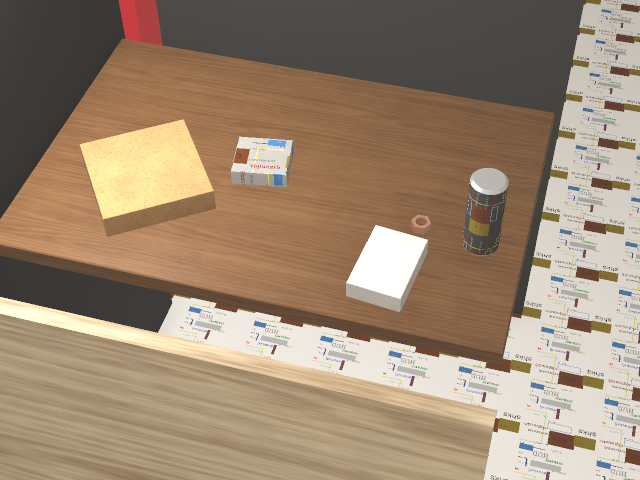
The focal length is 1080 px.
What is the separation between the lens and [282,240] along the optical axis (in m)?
1.599

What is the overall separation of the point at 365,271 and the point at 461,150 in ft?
1.070

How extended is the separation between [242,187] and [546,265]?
3.677 ft

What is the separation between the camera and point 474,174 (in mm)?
1497

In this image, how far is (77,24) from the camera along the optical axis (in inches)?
69.18

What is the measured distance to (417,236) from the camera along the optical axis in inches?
63.05

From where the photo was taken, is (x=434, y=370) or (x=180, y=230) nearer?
(x=180, y=230)

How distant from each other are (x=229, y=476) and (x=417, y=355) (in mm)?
1226

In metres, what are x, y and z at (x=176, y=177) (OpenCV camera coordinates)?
(-0.217, -0.095, 1.637)

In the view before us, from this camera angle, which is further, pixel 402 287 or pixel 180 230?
pixel 180 230

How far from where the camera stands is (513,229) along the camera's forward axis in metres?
1.609

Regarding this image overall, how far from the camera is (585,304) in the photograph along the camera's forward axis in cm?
248.9

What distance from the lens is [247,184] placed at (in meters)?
1.679

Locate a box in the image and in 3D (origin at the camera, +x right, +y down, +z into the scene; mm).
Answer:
[387, 268], at (95, 40, 1519)

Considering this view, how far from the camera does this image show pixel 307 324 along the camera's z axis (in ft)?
8.067

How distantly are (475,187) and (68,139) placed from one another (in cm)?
68.6

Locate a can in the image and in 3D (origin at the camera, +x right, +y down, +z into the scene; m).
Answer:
(485,211), at (0.230, -0.040, 1.500)

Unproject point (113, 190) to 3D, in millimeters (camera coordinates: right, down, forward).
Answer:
(-310, -74, 1619)

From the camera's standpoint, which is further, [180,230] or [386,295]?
[180,230]
